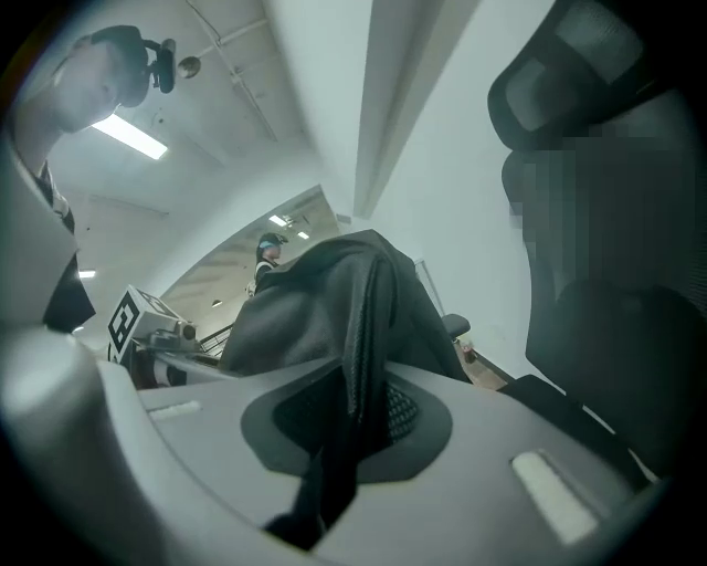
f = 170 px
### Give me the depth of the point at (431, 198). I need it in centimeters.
Maybe 71.1 centimeters.

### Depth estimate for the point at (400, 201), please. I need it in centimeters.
It's 103.4 centimeters away.

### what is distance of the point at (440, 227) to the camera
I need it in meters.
Close to 0.757 meters.

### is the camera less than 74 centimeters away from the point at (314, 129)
No

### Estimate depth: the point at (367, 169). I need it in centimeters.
105.2 centimeters, roughly.

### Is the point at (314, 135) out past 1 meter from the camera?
Yes

